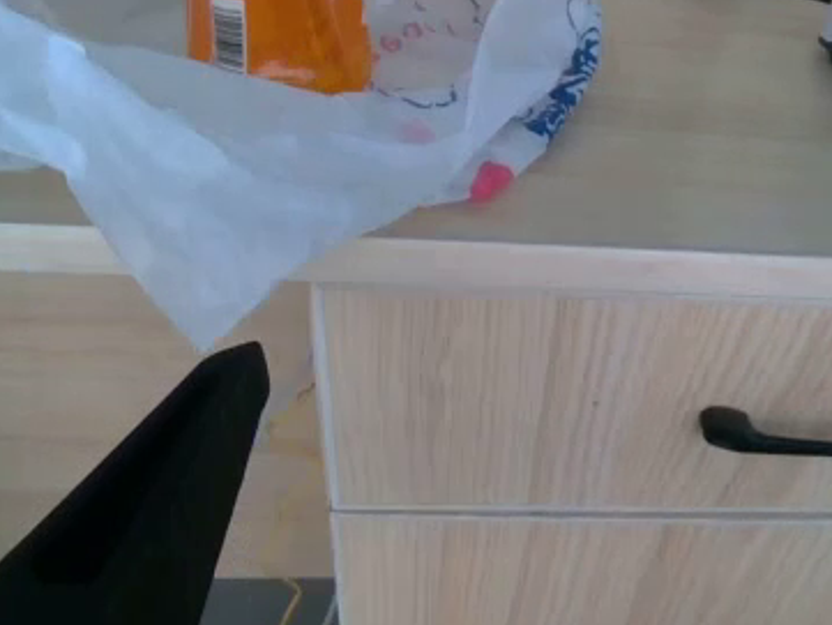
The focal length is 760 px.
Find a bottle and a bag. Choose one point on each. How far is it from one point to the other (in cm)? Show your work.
Bottle: pixel (275, 17), depth ≈ 26.1 cm
Bag: pixel (236, 171), depth ≈ 19.2 cm
Gap in the image plane ≈ 7.5 cm
Depth gap = 26.1 − 19.2 = 6.9 cm
Straight-line distance = √(gap in the image plane² + depth gap²) = √(7.5² + 6.9²) = 10.2 cm
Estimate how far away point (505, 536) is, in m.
0.376
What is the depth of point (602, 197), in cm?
29.0
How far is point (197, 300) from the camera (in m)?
0.203
